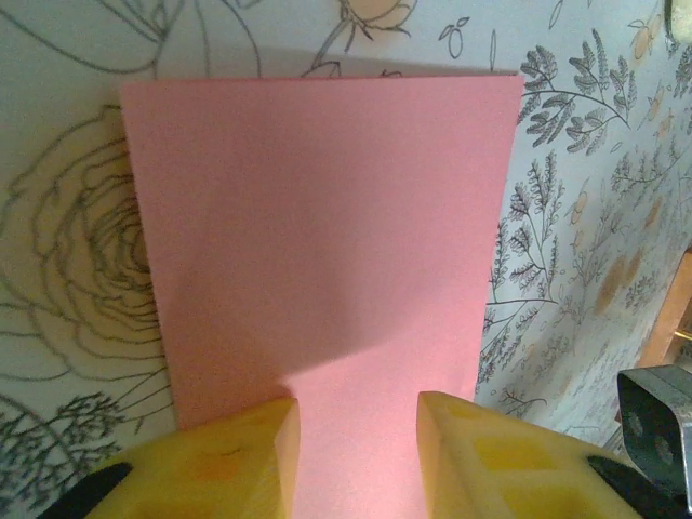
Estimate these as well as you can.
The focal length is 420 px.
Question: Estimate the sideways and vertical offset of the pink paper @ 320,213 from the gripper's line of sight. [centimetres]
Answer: left: 0.7 cm, up: 4.6 cm

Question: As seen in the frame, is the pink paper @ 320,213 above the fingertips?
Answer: yes

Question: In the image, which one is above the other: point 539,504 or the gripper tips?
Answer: the gripper tips

